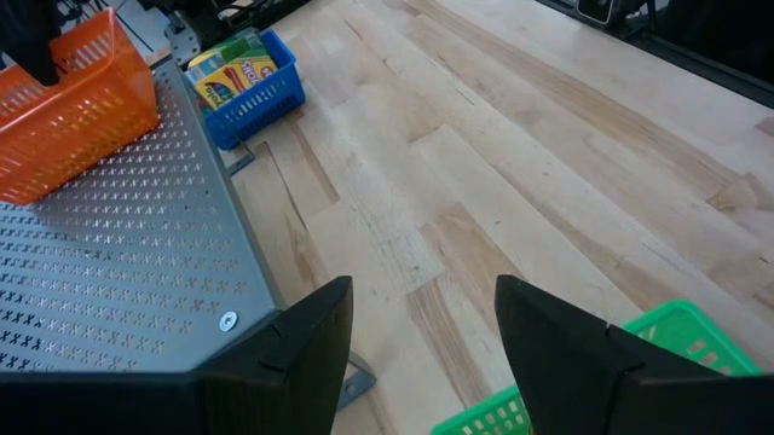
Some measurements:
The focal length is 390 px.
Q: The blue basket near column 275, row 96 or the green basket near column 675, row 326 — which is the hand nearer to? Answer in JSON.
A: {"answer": "green basket"}
